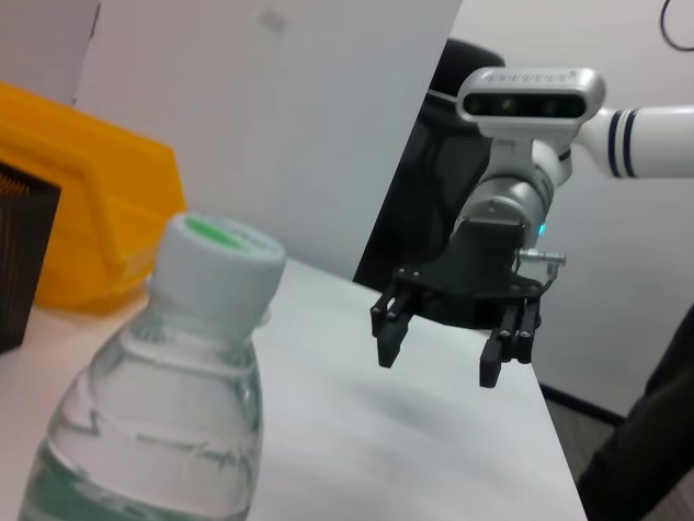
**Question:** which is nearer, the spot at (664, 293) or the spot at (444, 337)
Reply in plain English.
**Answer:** Between the spot at (664, 293) and the spot at (444, 337), the lens is nearest to the spot at (444, 337).

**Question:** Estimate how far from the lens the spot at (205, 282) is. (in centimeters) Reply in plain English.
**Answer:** The spot at (205, 282) appears at a camera distance of 15.4 centimeters.

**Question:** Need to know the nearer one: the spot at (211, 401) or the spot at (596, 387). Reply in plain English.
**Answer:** From the camera's viewpoint, the closer of the spot at (211, 401) and the spot at (596, 387) is the spot at (211, 401).

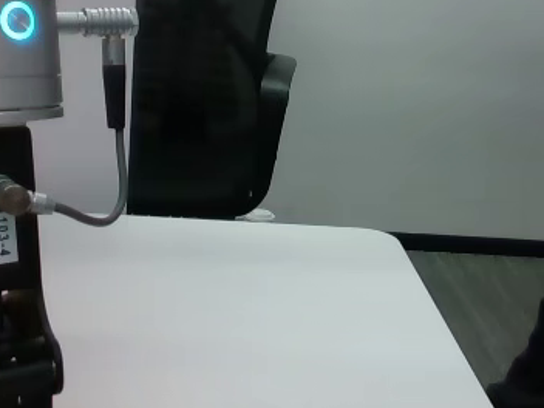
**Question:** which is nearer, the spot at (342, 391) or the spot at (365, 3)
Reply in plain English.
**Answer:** Between the spot at (342, 391) and the spot at (365, 3), the lens is nearest to the spot at (342, 391).

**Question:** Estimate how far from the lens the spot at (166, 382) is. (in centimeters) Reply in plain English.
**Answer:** The spot at (166, 382) appears at a camera distance of 51.5 centimeters.

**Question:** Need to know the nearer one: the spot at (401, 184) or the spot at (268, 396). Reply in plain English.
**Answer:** From the camera's viewpoint, the closer of the spot at (401, 184) and the spot at (268, 396) is the spot at (268, 396).

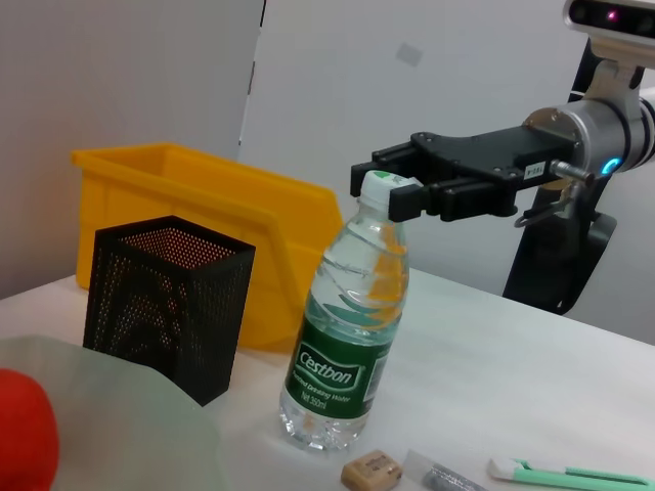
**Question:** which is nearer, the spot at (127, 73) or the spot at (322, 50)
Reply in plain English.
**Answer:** Between the spot at (127, 73) and the spot at (322, 50), the lens is nearest to the spot at (127, 73).

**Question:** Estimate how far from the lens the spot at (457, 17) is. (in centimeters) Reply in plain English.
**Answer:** The spot at (457, 17) appears at a camera distance of 76.7 centimeters.

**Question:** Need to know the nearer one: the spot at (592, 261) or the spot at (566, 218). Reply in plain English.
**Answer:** From the camera's viewpoint, the closer of the spot at (592, 261) and the spot at (566, 218) is the spot at (592, 261).

